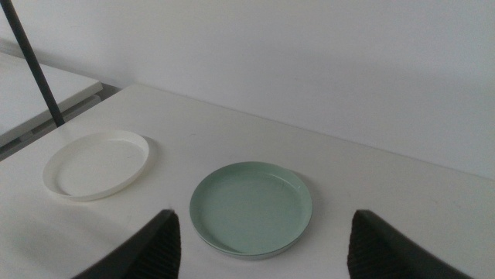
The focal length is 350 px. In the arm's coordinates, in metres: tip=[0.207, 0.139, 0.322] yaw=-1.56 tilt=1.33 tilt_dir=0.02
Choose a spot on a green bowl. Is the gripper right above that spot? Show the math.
Green bowl: at (251, 208)
Spot straight below the gripper: below the picture
Offset right in the picture ≈ -0.022 m
Offset up in the picture ≈ 0.303 m
Picture right, in the arm's axes = (cos(yaw), sin(yaw)) = (cos(-1.56), sin(-1.56)) = (0.011, -1.000)
Picture up, in the arm's axes = (-sin(yaw), cos(yaw)) = (1.000, 0.011)
Move = offset right * picture right + offset up * picture up = -0.022 * (0.011, -1.000) + 0.303 * (1.000, 0.011) = (0.303, 0.025) m
New position = tip + move = (0.207, 0.139) + (0.303, 0.025) = (0.510, 0.164) m
Length of the move = sqrt(0.303^2 + 0.025^2) = 0.304 m
Lined up (within 0.02 m)? 0.304 >= 0.02, so no
